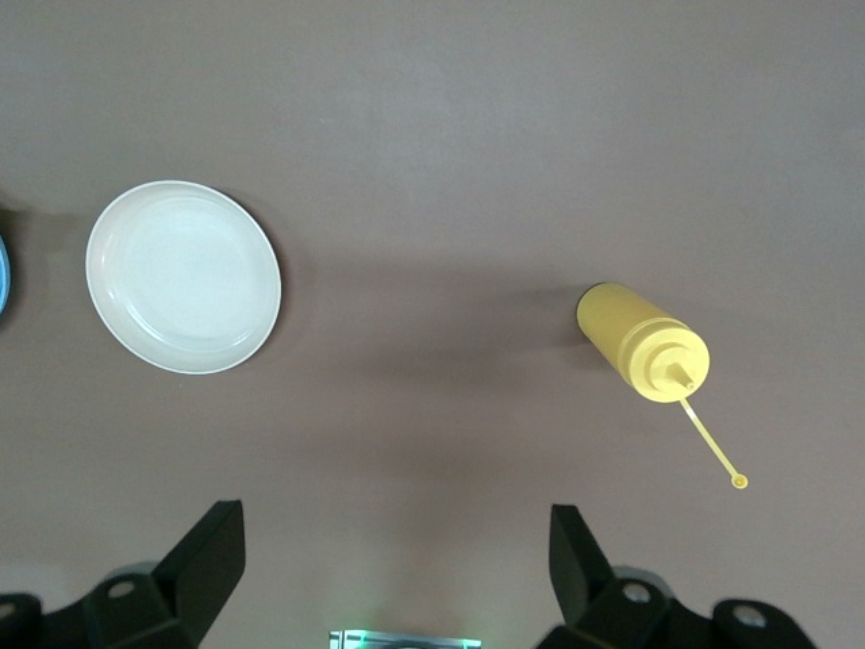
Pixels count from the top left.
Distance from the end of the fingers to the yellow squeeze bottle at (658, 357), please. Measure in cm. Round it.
28
